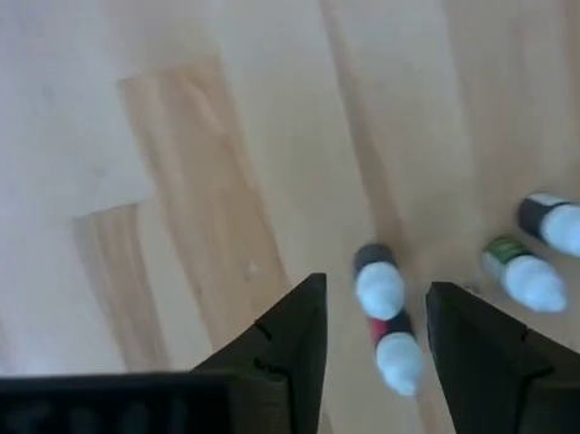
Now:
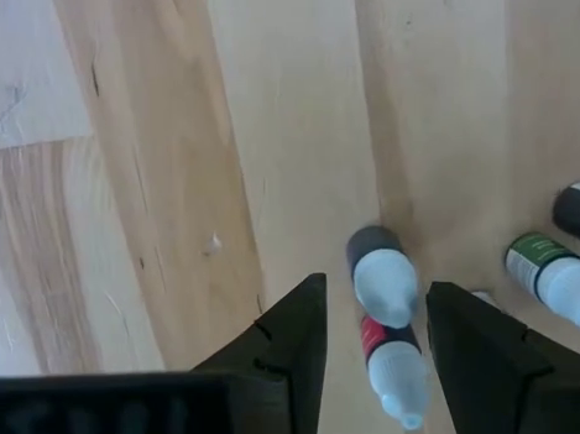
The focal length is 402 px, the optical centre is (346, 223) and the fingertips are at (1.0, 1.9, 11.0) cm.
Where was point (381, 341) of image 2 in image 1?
[384, 334]
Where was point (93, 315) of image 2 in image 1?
[165, 334]
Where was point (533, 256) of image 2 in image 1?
[500, 256]
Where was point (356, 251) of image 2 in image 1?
[357, 265]
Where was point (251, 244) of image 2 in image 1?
[280, 267]
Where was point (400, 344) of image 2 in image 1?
[398, 334]
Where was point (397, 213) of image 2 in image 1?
[389, 232]
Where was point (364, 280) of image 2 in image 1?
[364, 288]
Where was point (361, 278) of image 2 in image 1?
[362, 286]
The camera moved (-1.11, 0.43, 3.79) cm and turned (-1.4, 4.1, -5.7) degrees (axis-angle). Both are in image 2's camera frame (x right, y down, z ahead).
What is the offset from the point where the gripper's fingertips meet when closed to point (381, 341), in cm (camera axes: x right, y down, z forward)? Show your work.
Same point in image 1: (384, 334)
Lens distortion: small
With the camera's turn undone = (384, 334) rotated by (1.4, -4.1, 5.7) degrees = (344, 325)
Disparity in x = 344 − 381 = -37 px
Pixels from centre = 344 − 346 = -2 px
Depth = (focal length × move right − pixels from centre × move ahead) / disparity = (402 × (-1.11) − (-2) × 3.79) / (-37) = (-446.22 − (-7.58)) / (-37) = -438.64 / (-37) = 11.9 cm
Right of the camera = (x − centre x) × depth / focal length = (381 − 346) × 11.9 / 402 = 1.0 cm
Down from the camera = (y − centre y) × depth / focal length = (341 − 223) × 11.9 / 402 = 3.5 cm
From the fingertips = (right, down, depth) − fingertips = (1.0, 3.5, 11.9) − (1.0, 1.9, 11.0) = (0.0, 1.6, 0.9) cm
Between the fingers? maybe
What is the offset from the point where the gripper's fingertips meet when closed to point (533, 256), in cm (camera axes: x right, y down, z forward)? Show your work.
Same point in image 1: (500, 256)
Lens distortion: small
With the camera's turn undone = (500, 256) rotated by (1.4, -4.1, 5.7) degrees = (464, 259)
Disparity in x = 464 − 533 = -69 px
Pixels from centre = 464 − 346 = 118 px
Depth = (focal length × move right − pixels from centre × move ahead) / disparity = (402 × (-1.11) − 118 × 3.79) / (-69) = (-446.22 − 447.22) / (-69) = -893.44 / (-69) = 12.9 cm
Right of the camera = (x − centre x) × depth / focal length = (533 − 346) × 12.9 / 402 = 6.0 cm
Down from the camera = (y − centre y) × depth / focal length = (256 − 223) × 12.9 / 402 = 1.1 cm
From the fingertips = (right, down, depth) − fingertips = (6.0, 1.1, 12.9) − (1.0, 1.9, 11.0) = (5.0, -0.8, 1.9) cm
Between the fingers? no
